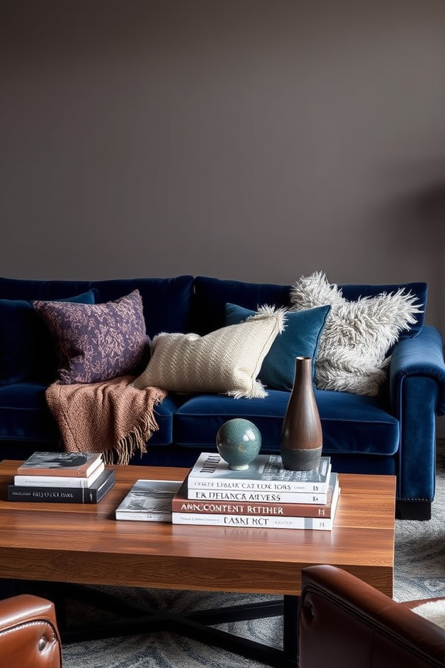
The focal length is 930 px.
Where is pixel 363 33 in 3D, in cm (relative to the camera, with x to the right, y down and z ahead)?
(67, -142, 443)

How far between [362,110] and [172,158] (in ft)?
3.13

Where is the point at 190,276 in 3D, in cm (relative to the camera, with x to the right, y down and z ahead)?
(-15, -27, 436)

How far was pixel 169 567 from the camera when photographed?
84.7 inches

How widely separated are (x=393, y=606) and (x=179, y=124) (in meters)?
3.44

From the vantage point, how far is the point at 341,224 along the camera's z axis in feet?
15.0

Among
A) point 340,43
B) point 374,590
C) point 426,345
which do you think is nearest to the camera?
point 374,590

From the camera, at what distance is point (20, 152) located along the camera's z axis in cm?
470

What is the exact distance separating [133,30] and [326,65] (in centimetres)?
95

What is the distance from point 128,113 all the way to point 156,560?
2.97 metres

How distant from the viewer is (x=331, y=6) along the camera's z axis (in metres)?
4.44

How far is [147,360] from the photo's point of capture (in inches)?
156

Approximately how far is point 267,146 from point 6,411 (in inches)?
73.9

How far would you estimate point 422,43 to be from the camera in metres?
4.42

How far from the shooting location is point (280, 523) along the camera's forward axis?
2.30 metres

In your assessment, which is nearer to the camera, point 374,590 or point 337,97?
point 374,590

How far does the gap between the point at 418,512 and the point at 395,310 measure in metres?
0.84

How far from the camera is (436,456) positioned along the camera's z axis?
12.9ft

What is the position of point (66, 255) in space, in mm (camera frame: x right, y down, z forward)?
(-796, -399, 4740)

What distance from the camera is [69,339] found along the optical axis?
380 cm

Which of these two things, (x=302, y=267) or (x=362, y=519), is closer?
(x=362, y=519)

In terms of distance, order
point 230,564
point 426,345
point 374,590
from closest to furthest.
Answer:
1. point 374,590
2. point 230,564
3. point 426,345

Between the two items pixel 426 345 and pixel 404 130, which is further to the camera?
pixel 404 130
